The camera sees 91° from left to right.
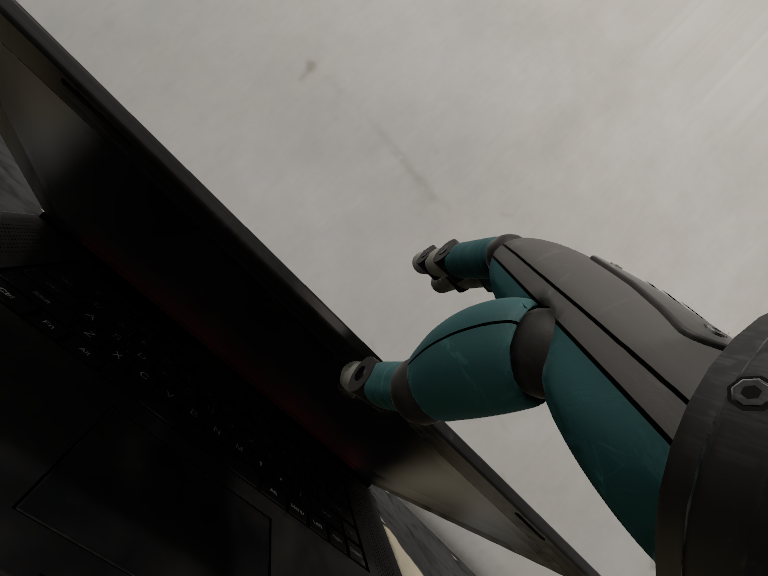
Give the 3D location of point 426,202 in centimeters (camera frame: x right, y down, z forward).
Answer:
(6.4, -12.9, 56.5)

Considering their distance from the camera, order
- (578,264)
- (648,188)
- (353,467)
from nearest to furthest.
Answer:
(578,264) < (353,467) < (648,188)

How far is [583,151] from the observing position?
59.4 cm

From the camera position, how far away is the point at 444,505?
0.261 metres

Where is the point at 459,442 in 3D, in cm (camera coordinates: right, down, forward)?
(3.2, 6.6, 16.1)

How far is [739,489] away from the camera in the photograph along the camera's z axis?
3.5 cm

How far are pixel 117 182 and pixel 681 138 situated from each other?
77.8cm

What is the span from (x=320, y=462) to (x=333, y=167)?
0.400 m

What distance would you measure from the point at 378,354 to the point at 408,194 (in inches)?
9.52

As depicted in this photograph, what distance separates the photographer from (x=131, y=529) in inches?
5.57

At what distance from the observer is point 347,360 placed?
153 millimetres

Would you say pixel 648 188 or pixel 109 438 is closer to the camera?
pixel 109 438

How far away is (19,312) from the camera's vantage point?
186 mm

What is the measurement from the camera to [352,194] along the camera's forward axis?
0.555 metres

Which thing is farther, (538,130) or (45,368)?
(538,130)

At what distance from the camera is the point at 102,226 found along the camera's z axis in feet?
0.716

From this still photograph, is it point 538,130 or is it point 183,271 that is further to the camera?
point 538,130

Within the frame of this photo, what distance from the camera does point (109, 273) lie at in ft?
1.011

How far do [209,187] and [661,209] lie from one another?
2.288ft

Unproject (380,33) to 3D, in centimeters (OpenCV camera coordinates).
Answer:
(-0.5, -39.1, 57.6)

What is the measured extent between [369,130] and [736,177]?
60.7 centimetres

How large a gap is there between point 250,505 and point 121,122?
19.9 centimetres

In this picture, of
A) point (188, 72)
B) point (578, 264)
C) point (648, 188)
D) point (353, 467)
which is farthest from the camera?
point (648, 188)
